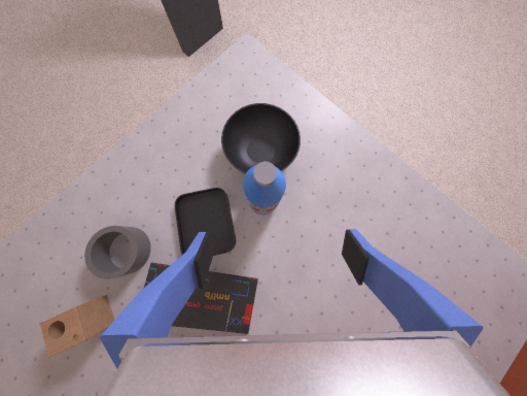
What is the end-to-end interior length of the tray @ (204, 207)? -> about 5.4 inches
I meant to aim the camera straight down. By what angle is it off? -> about 11°
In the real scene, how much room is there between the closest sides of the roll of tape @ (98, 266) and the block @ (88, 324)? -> about 1.8 inches
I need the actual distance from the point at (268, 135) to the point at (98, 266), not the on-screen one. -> about 17.3 inches
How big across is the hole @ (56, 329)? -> about 1.1 inches
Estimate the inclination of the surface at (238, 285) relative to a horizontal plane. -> about 11°
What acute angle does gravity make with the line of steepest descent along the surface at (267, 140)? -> about 87°
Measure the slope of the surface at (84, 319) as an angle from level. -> about 89°
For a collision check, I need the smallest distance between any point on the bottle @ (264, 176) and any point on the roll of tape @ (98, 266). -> about 8.9 inches
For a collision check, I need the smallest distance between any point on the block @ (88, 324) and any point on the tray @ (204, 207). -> about 6.8 inches
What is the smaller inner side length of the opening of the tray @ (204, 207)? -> about 4.3 inches
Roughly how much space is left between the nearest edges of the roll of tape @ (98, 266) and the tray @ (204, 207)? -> about 2.6 inches
